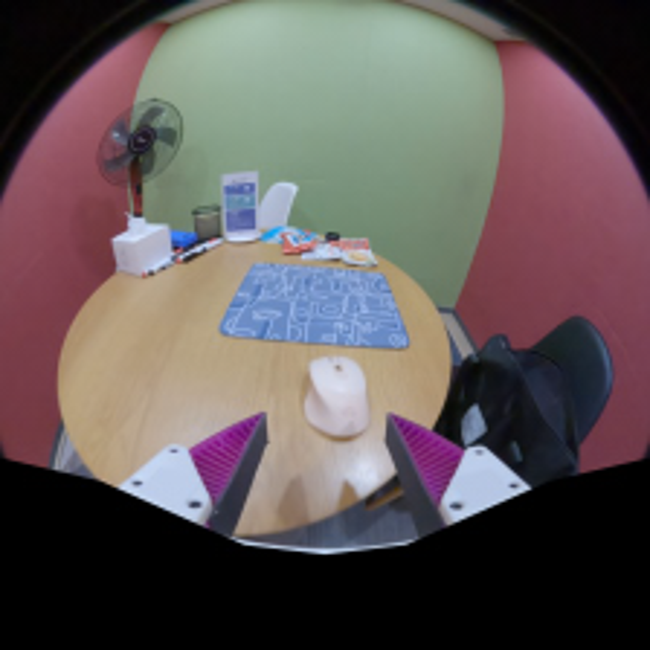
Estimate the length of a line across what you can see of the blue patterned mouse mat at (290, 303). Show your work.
Physical size ≈ 30.2 cm
Edges: (232, 299), (397, 311)
Size in the image = √((397 - 232)² + (311 - 299)²) = 165 px
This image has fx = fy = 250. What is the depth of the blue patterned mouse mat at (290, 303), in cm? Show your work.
Depth = focal length · physical size / size in the image = 250 · 30.2 / 165 = 45.8 cm
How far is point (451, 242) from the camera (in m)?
1.483
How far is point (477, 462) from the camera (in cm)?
8.2
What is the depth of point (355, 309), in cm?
45.1
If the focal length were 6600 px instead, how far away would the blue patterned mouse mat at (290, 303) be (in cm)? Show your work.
Depth = focal length · physical size / size in the image = 6600 · 30.2 / 165 = 1208.0 cm
